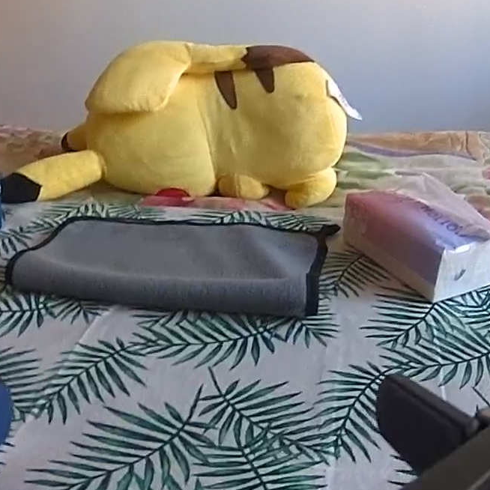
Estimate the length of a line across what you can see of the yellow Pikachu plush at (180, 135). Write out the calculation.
True span ≈ 21.4 cm
Endpoints: (180, 188), (182, 42)
Span in pixels = √((182 - 180)² + (188 - 42)²) = 146 px
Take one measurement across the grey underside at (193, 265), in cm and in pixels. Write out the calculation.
True span ≈ 27.7 cm
Endpoints: (18, 256), (308, 272)
Span in pixels = √((308 - 18)² + (272 - 256)²) = 290 px
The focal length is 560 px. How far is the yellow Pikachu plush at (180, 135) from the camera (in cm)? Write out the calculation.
Depth = focal length × true span / span in pixels = 560 × 21.4 / 146 = 82.1 cm
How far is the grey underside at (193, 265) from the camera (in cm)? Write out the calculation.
Depth = focal length × true span / span in pixels = 560 × 27.7 / 290 = 53.5 cm
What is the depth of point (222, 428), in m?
0.347
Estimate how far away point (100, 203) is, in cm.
72.2
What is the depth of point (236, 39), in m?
1.686
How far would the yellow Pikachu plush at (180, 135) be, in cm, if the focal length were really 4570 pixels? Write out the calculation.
Depth = focal length × true span / span in pixels = 4570 × 21.4 / 146 = 669.8 cm
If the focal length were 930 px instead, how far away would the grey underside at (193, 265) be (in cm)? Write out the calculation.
Depth = focal length × true span / span in pixels = 930 × 27.7 / 290 = 88.8 cm
